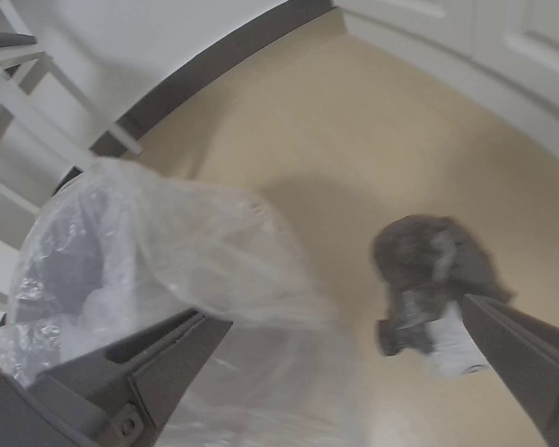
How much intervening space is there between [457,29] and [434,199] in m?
0.237

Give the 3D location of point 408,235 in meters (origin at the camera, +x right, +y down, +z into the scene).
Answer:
(0.077, 0.009, 0.139)

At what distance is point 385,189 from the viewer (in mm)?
313

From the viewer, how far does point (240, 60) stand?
0.676 metres

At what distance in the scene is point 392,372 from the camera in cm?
23.1

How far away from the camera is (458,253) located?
0.375 feet

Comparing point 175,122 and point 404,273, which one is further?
point 175,122

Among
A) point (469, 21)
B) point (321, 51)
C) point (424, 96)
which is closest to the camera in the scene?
point (469, 21)

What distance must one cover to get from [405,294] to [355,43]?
1.915 ft

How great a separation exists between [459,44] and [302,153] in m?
0.298

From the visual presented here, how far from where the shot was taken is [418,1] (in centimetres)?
23.2

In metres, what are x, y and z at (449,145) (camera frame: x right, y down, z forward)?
(0.237, -0.105, 0.286)

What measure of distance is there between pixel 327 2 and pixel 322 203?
70.2cm

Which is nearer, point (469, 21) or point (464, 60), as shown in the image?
point (469, 21)

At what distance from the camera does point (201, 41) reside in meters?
0.604

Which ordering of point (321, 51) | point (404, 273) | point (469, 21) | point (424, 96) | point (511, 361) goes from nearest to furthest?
point (511, 361)
point (404, 273)
point (469, 21)
point (424, 96)
point (321, 51)

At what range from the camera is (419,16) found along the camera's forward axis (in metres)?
0.250

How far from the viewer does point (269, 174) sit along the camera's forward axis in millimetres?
423

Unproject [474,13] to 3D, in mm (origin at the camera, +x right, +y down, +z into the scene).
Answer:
(217, -242, 167)

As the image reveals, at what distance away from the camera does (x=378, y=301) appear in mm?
267

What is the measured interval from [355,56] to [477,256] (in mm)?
528

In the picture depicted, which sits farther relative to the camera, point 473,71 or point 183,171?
point 183,171

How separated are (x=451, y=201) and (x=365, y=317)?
0.175 metres
